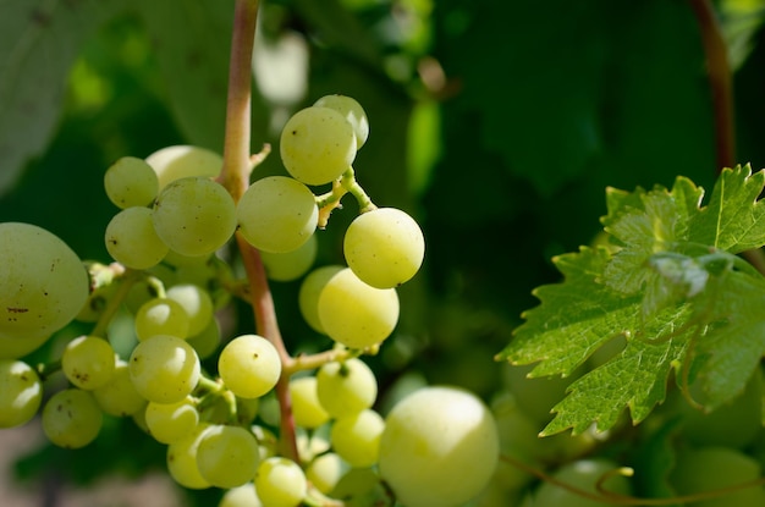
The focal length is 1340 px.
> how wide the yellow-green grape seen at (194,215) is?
1.4 cm
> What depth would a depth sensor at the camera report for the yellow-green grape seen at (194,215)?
24.4 cm
